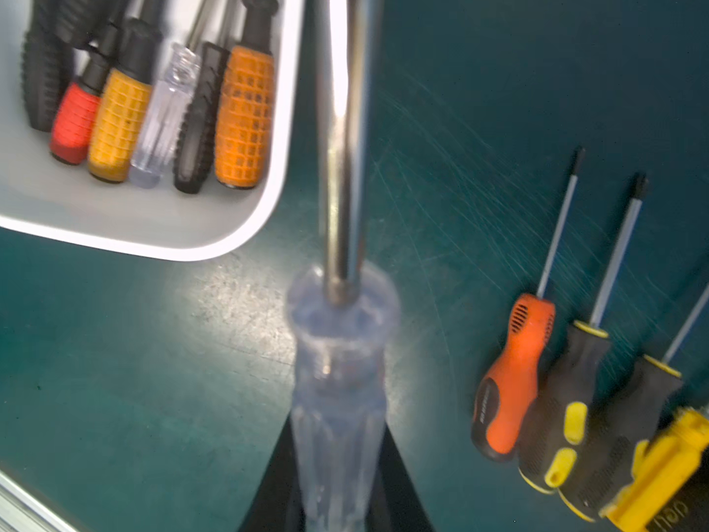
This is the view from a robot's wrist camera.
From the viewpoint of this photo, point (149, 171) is 6 inches away.
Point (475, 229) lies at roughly 7 inches from the camera.
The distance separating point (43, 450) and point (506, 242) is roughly 14 inches.
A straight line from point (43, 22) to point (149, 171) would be 3 inches long.
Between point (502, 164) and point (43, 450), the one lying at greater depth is point (43, 450).
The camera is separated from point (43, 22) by 6 inches.
